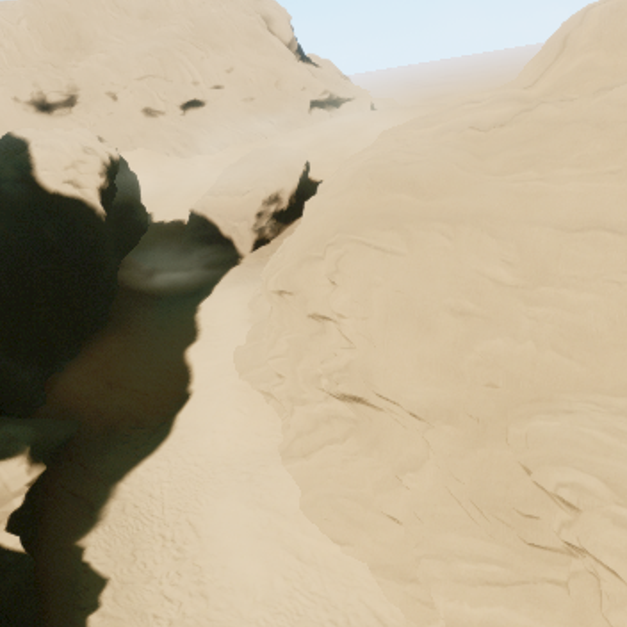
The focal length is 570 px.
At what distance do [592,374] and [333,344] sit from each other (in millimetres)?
8026

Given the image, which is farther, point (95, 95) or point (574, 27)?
point (95, 95)

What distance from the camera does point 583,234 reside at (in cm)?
1528

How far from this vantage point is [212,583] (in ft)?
60.1

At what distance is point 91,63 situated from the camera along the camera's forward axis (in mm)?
66589

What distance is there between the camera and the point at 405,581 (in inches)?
659

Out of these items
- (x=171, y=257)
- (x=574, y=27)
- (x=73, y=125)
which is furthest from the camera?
(x=73, y=125)

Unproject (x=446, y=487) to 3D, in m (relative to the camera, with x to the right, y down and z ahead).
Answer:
(3.58, 4.80, 15.82)

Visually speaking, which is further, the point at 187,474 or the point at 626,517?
the point at 187,474

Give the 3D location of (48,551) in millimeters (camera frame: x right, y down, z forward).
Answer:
(-9379, 8421, 19144)

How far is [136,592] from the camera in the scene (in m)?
18.2

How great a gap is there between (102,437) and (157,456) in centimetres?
350

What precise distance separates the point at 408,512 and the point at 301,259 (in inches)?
341

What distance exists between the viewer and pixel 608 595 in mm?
11916

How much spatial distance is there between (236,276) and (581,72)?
2440 centimetres

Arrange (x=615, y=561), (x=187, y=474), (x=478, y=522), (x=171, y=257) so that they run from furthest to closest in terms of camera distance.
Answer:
(x=171, y=257)
(x=187, y=474)
(x=478, y=522)
(x=615, y=561)

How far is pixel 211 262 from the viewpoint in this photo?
42.6 meters

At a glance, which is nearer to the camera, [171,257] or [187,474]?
[187,474]

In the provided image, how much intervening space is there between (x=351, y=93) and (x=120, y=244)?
43328 millimetres

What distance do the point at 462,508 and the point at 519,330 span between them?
5.01m

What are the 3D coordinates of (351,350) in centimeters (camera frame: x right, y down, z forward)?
(119, 123, 1881)

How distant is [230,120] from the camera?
64832 millimetres

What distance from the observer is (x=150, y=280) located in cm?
3965
